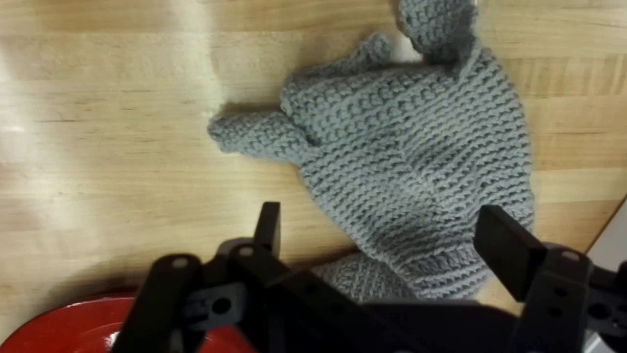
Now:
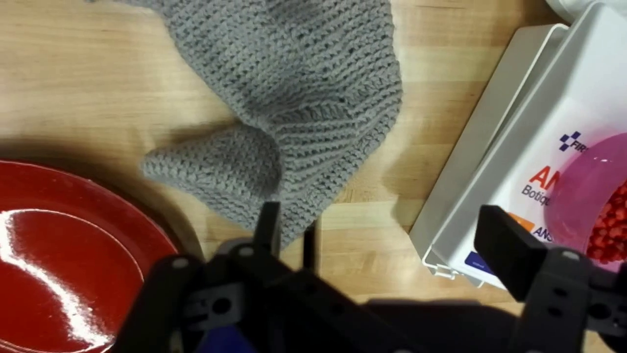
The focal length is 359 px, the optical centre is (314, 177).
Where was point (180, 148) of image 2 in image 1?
hidden
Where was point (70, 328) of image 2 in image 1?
out of view
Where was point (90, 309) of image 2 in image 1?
out of view
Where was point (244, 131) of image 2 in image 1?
[367, 264]
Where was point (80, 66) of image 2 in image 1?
[210, 203]
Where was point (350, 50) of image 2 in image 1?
[483, 184]
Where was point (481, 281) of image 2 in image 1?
out of view
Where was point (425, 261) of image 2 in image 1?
out of view
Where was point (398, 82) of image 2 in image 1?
[532, 214]
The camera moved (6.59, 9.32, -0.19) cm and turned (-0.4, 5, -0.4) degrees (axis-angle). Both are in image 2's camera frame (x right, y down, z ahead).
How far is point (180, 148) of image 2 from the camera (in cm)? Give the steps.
Match in image 1: hidden, so can't triangulate
Depth ≈ 25.1 cm
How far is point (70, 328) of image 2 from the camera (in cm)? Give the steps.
Match in image 1: out of view, so can't triangulate
Depth ≈ 32.5 cm
